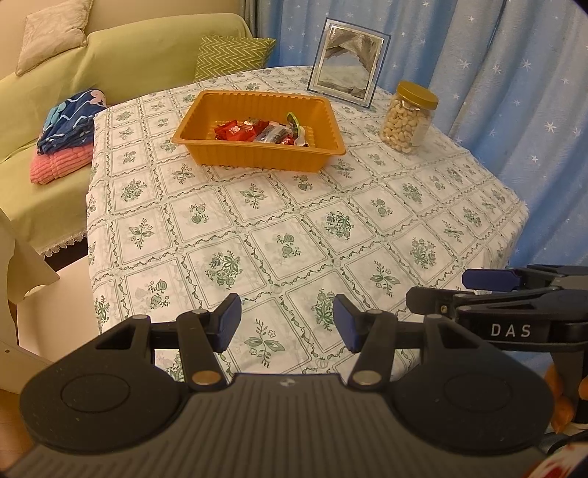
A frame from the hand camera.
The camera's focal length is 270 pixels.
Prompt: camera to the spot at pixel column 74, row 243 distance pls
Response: 103.3cm

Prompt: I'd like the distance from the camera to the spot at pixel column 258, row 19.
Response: 125.2cm

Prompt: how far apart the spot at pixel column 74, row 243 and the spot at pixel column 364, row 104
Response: 134.4cm

